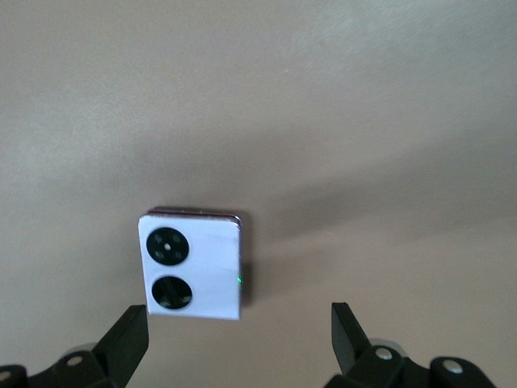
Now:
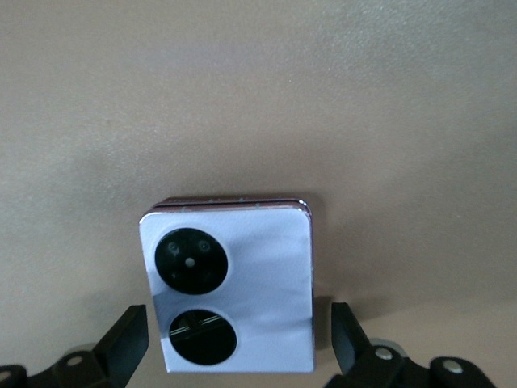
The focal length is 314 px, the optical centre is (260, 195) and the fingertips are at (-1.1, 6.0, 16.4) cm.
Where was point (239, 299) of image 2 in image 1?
[195, 271]
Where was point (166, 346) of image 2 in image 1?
[149, 296]
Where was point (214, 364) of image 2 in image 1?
[178, 310]
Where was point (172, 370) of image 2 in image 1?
[152, 313]
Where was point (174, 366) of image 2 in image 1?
[153, 310]
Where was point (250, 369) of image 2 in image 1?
[200, 314]
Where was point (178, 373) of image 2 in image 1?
[156, 315]
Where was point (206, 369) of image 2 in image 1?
[173, 312]
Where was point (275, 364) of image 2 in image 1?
[215, 313]
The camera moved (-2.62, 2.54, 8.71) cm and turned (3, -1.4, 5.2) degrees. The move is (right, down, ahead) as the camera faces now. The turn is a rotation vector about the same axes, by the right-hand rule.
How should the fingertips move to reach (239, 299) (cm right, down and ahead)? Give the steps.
Same point in image 1: (195, 271)
Lens distortion: small
With the camera's turn undone = (195, 271) rotated by (-3, 1.4, -5.2) degrees = (210, 294)
Parallax in x = 210 − 239 = -29 px
Pixels from centre = 210 − 260 = -50 px
Depth = (focal length × move right − pixels from centre × move ahead) ÷ parallax = (314 × (-2.62) − (-50) × 8.71) ÷ (-29) = (-822.68 − (-435.5)) ÷ (-29) = -387.18 ÷ (-29) = 13.4 cm
Right of the camera = (x − centre x) × depth ÷ focal length = (239 − 260) × 13.4 ÷ 314 = -0.9 cm
Down from the camera = (y − centre y) × depth ÷ focal length = (299 − 195) × 13.4 ÷ 314 = 4.4 cm
From the fingertips = (right, down, depth) − fingertips = (-0.9, 4.4, 13.4) − (-1.1, 6.0, 16.4) = (0.2, -1.6, -3.0) cm
If I closed now, would that point be between the fingertips? no
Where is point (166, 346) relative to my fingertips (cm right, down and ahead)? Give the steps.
Same point in image 1: (149, 296)
Lens distortion: small
With the camera's turn undone = (149, 296) rotated by (-3, 1.4, -5.2) degrees = (166, 323)
Parallax in y = 323 − 346 = -23 px
Pixels from centre = 323 − 195 = 128 px
Depth = (focal length × move down − pixels from centre × move ahead) ÷ parallax = (314 × 2.54 − 128 × 8.71) ÷ (-23) = (797.56 − 1114.88) ÷ (-23) = -317.32 ÷ (-23) = 13.8 cm
Right of the camera = (x − centre x) × depth ÷ focal length = (166 − 260) × 13.8 ÷ 314 = -4.1 cm
Down from the camera = (y − centre y) × depth ÷ focal length = (346 − 195) × 13.8 ÷ 314 = 6.6 cm
From the fingertips = (right, down, depth) − fingertips = (-4.1, 6.6, 13.8) − (-1.1, 6.0, 16.4) = (-3.0, 0.6, -2.6) cm
If I closed now, would that point be between the fingertips? maybe
